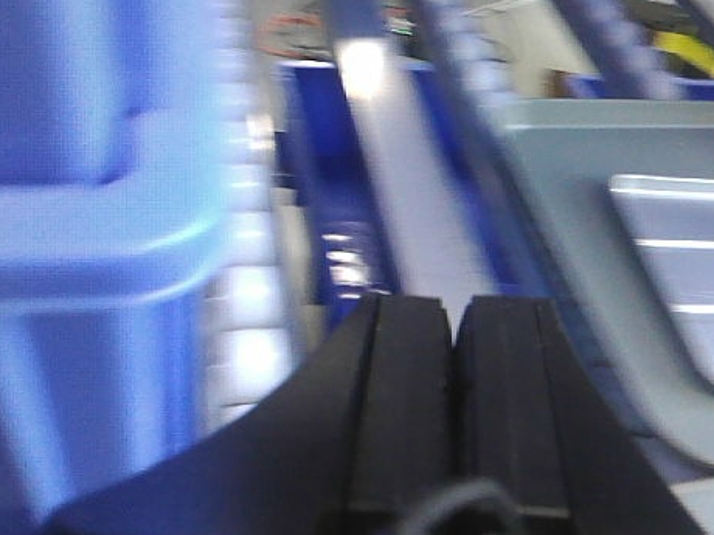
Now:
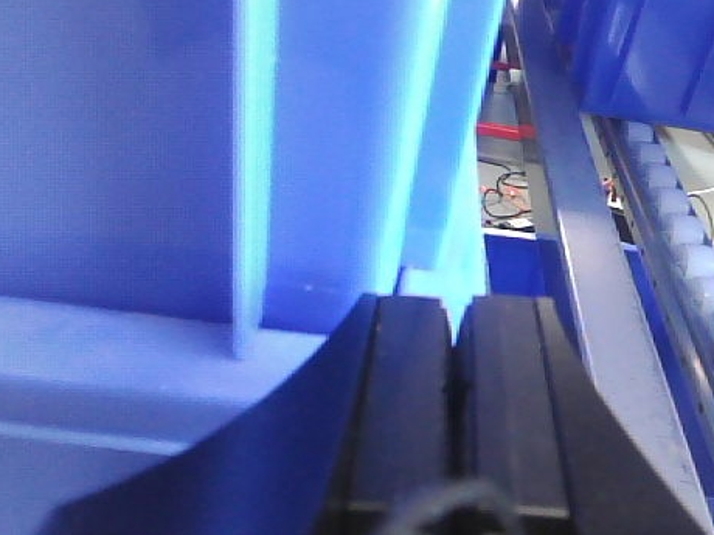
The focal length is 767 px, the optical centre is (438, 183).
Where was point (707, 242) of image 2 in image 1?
[487, 57]
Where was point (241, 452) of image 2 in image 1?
on the gripper
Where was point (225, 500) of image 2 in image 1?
on the gripper
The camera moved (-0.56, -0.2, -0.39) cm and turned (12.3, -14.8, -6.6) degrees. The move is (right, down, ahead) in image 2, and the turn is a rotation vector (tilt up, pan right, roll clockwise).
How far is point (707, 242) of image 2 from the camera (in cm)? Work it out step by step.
In image 1: (487, 57)
Lens distortion: small
Corrected for the turn = (487, 57) rotated by (-12.3, 14.8, 6.6) degrees = (698, 240)
Parallax in x = 698 - 707 = -9 px, too small to triangulate
Depth ≈ 56.4 cm
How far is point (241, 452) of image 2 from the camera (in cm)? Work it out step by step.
In image 1: it moves with the camera, so can't triangulate
Depth ≈ 7.4 cm
